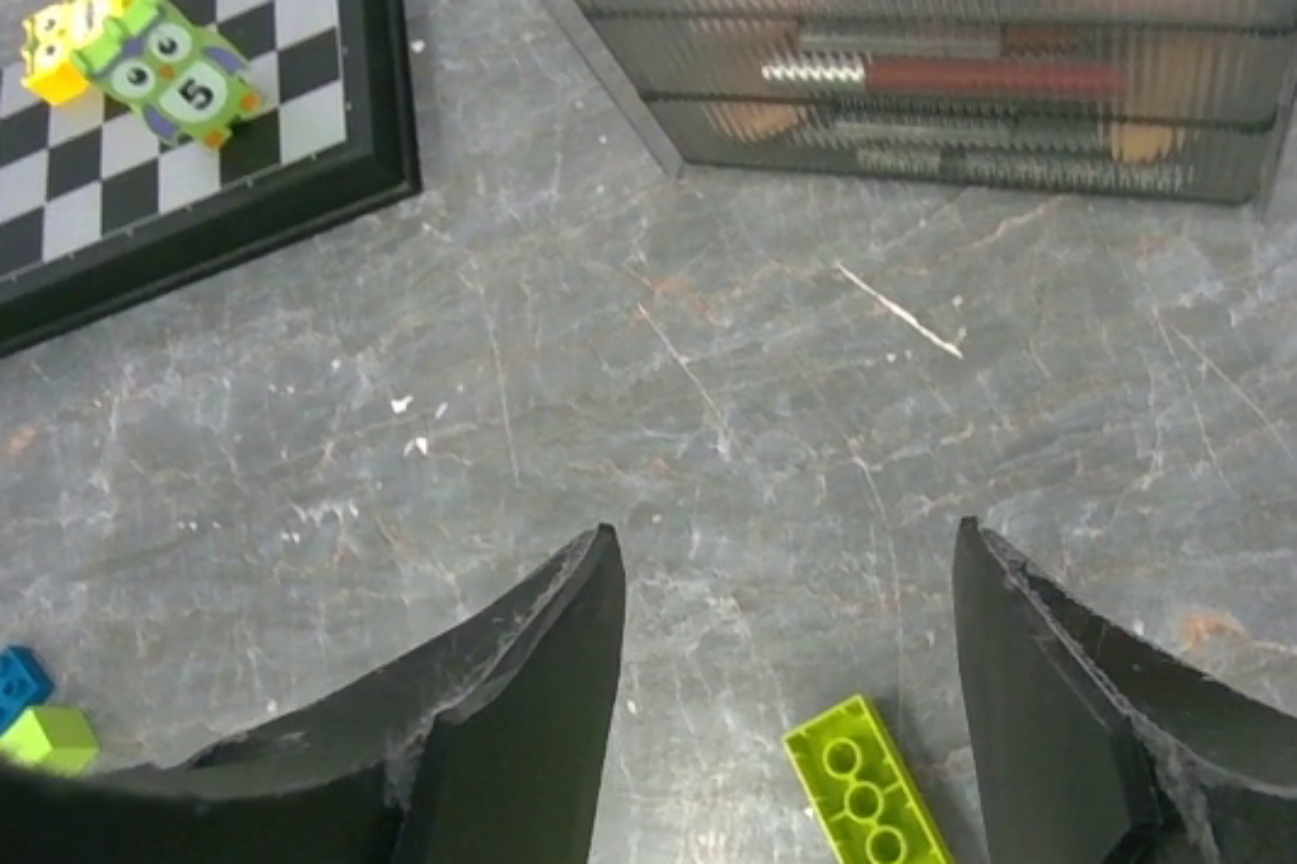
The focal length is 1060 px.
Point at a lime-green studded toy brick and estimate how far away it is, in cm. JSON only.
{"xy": [869, 811], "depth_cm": 35.5}
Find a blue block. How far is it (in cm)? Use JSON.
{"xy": [10, 685], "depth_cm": 47.8}
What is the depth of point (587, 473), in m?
0.443
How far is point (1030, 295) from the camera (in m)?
0.414
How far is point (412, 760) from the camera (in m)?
0.071
